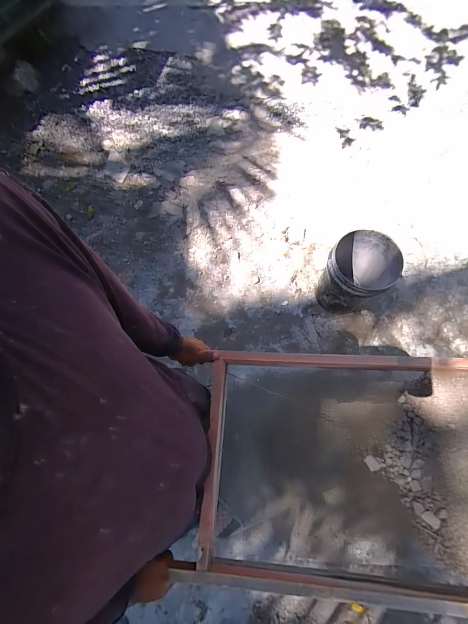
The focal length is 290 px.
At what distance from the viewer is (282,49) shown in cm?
199.4

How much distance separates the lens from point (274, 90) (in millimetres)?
1977

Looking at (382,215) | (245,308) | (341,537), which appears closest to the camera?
(341,537)

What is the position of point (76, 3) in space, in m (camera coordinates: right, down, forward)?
(-0.985, -1.928, 1.831)

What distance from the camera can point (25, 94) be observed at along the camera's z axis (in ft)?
5.899

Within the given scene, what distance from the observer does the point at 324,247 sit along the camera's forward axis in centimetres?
170.0

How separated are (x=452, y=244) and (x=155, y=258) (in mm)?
1738

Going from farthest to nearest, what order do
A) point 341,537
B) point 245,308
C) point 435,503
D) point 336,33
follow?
point 336,33 > point 245,308 > point 341,537 > point 435,503

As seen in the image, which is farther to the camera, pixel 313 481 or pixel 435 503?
pixel 313 481

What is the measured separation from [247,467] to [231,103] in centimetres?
213.4

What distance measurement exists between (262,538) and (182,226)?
1559 mm

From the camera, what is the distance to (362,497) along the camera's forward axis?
114.2 centimetres

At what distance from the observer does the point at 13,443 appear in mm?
177

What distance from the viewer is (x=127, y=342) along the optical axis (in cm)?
31.1

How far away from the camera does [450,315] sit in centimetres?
158.1

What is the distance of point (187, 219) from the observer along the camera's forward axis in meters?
1.710

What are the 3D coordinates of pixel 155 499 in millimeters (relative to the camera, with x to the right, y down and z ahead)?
(-80, 189, 296)

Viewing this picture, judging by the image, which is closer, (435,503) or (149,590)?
(149,590)

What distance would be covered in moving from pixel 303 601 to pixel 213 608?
352mm

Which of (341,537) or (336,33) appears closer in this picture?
(341,537)

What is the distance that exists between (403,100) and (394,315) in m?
1.612

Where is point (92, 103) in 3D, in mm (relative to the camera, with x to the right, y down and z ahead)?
(-897, -1322, 1853)

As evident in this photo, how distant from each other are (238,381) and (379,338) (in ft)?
2.571
